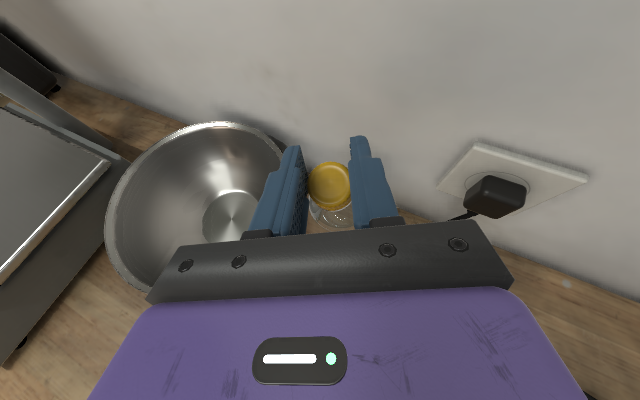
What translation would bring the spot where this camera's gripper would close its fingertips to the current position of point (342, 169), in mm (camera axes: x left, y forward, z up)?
(-9, -7, -8)

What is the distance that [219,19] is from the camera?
203 mm

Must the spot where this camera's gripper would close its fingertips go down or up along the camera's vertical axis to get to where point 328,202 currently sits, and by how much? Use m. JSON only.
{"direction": "down", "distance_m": 0.029}

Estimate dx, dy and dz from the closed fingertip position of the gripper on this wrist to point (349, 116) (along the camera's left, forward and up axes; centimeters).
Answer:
(-2.6, 8.5, 6.1)

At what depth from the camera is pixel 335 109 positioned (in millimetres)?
236

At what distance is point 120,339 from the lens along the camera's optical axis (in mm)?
320

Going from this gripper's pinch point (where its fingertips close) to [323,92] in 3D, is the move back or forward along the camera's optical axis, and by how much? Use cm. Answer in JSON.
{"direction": "forward", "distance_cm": 7.2}

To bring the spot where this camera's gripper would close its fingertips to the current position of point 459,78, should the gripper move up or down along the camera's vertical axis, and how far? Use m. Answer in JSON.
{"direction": "up", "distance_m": 0.057}

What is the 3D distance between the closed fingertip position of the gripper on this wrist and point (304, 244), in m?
0.093

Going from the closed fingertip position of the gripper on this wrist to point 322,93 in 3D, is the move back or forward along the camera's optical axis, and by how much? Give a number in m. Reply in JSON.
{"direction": "forward", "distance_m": 0.074}

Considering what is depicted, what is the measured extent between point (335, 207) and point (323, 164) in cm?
2.9

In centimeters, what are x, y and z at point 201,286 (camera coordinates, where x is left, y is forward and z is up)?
(3.3, 6.3, -2.4)

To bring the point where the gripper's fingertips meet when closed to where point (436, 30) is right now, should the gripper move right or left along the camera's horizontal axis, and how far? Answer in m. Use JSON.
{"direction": "right", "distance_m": 0.066}

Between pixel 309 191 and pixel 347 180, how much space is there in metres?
0.025

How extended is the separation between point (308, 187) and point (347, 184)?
25 mm

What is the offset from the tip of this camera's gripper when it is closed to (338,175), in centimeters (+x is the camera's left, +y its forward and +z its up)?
(-0.7, -0.7, -1.1)

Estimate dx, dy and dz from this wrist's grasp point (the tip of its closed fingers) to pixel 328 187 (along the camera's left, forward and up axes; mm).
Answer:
(0, -7, -19)

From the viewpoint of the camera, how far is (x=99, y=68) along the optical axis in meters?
0.427

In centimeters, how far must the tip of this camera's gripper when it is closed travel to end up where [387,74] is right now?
8.9

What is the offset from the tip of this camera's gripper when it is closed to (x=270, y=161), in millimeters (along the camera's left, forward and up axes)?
(81, 192, 32)
